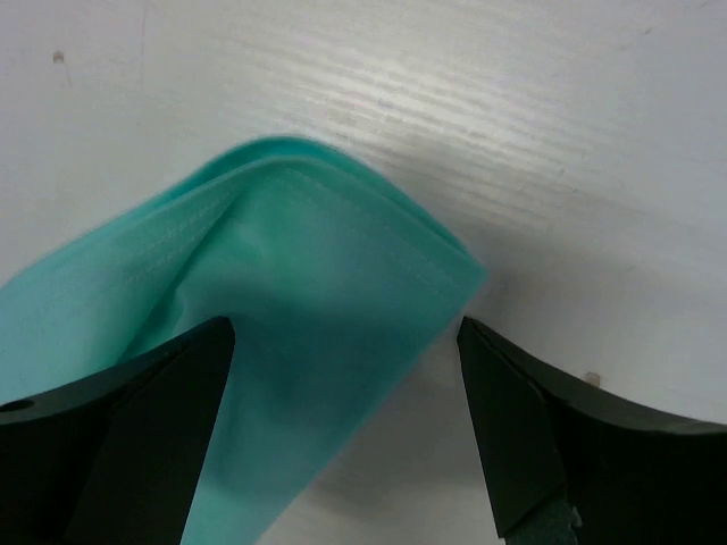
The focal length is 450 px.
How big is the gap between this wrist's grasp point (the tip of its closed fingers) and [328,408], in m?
0.030

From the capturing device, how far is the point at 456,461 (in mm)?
161

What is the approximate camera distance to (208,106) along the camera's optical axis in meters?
0.142

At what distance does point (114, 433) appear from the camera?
3.03 inches

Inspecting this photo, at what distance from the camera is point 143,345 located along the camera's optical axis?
0.144 meters

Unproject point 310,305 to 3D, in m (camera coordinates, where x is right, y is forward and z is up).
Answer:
(-0.017, 0.146, -0.009)

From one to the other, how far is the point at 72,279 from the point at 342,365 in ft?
0.287

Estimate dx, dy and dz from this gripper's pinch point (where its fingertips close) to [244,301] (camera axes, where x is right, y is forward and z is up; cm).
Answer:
(-3.3, -0.4, 0.9)

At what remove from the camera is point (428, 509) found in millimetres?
167

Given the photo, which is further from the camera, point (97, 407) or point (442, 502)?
point (442, 502)

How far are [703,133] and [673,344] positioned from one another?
0.217ft

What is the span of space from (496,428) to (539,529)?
2.6cm

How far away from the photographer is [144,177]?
14.9 cm

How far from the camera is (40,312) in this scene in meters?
0.136

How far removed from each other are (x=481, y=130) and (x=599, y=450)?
0.102m

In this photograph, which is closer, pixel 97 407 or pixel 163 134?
pixel 97 407

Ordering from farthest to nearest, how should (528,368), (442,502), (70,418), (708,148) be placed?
(442,502), (708,148), (528,368), (70,418)

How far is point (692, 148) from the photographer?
13.1 centimetres

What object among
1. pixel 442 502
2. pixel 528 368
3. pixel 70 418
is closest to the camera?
pixel 70 418

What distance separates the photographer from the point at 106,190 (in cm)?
15.2

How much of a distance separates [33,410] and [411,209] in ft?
0.352

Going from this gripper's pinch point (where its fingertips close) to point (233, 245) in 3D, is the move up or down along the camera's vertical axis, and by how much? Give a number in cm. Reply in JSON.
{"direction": "up", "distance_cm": 2.7}

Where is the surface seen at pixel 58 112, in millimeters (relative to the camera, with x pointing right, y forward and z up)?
(-103, 148, 56)

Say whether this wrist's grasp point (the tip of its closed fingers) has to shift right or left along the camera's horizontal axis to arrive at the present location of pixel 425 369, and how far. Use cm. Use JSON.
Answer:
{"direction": "right", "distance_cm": 2.8}

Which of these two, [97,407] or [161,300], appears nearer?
[97,407]

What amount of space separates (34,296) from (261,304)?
2.70 inches

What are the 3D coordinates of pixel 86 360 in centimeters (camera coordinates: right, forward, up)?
(-8.8, 13.9, -2.6)
